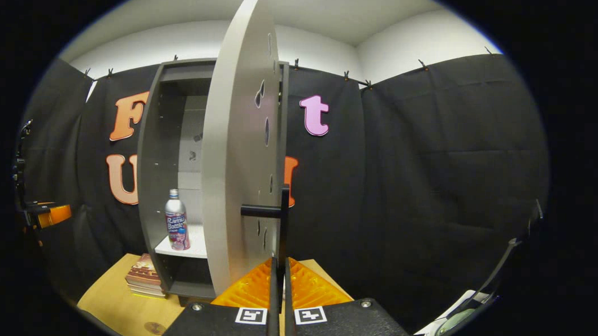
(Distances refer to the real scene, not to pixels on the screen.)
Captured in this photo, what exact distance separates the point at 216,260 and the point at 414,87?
1125 mm

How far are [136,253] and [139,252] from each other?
3.7cm

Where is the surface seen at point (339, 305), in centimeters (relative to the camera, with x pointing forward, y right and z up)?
(5.9, 2.2, -7.1)

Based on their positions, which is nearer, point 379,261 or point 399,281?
point 399,281

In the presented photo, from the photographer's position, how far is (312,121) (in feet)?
3.11

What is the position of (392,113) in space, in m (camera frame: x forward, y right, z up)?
(0.928, 0.560, 0.369)

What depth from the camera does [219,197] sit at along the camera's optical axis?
9.9cm

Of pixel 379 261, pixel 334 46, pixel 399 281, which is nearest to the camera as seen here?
pixel 399 281

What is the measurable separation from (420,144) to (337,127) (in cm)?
47.8

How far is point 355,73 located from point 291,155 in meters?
0.93

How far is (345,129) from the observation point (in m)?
1.02

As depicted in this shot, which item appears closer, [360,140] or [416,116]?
[416,116]

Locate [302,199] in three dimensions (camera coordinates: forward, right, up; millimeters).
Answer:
(928, 21, -186)

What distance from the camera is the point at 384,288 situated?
29.32 inches

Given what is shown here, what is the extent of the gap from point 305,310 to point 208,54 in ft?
4.01

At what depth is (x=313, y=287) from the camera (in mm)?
85

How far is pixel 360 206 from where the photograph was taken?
1052mm

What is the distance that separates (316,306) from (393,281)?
1.05 meters

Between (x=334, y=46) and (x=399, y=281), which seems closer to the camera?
(x=399, y=281)

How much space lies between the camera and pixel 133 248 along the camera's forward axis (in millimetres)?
589

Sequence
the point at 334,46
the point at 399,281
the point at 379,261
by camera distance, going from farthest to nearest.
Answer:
the point at 334,46
the point at 379,261
the point at 399,281

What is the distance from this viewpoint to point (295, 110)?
3.003 ft

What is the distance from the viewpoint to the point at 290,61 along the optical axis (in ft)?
3.21
